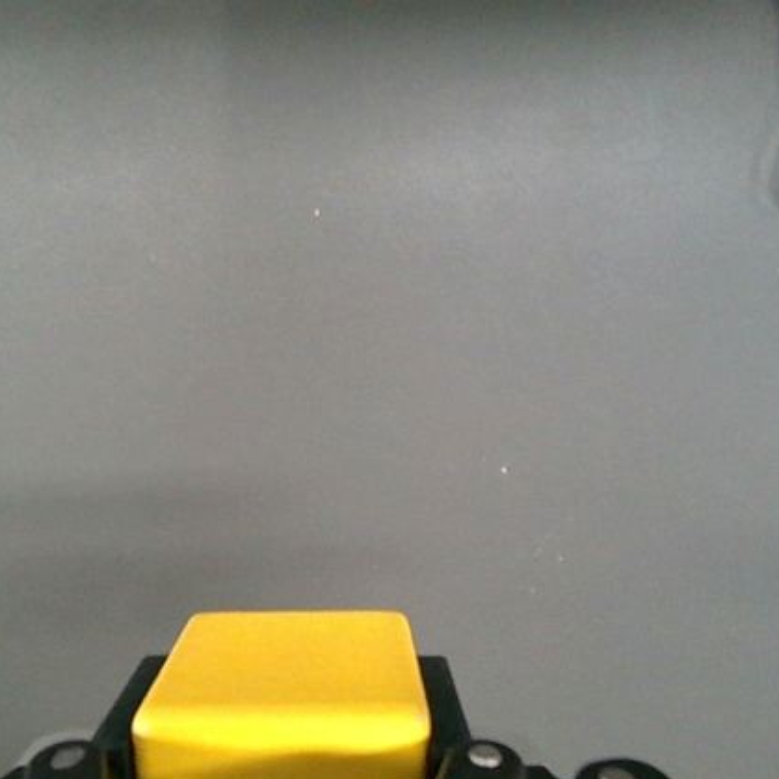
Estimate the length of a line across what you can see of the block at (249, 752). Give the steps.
Actual size: about 4.8 cm
Edges: (134, 752), (428, 752)
Apparent size = 428 - 134 = 294 px
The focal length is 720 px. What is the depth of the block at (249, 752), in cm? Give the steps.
Depth = focal length * actual size / apparent size = 720 * 4.8 / 294 = 11.8 cm
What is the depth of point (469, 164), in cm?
49.6
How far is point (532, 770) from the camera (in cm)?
12.4
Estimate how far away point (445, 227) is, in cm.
50.6
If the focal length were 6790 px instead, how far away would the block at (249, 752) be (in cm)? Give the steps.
Depth = focal length * actual size / apparent size = 6790 * 4.8 / 294 = 110.9 cm
